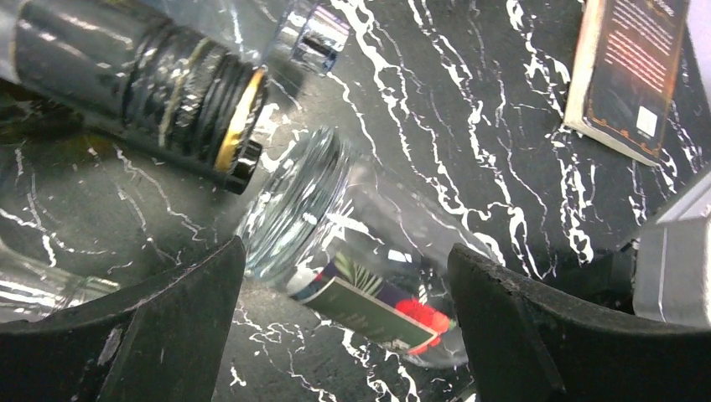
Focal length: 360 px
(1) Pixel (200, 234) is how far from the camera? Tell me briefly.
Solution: It's roughly 228 millimeters from the lens.
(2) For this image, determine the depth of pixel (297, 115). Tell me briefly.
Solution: 249 millimeters from the camera.
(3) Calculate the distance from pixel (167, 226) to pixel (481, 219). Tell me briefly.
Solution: About 242 millimeters apart.
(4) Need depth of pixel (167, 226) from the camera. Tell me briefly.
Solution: About 221 millimeters.
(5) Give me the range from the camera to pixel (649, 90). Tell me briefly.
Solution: About 375 millimeters.
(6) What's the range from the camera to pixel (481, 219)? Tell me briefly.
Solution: Roughly 311 millimeters.
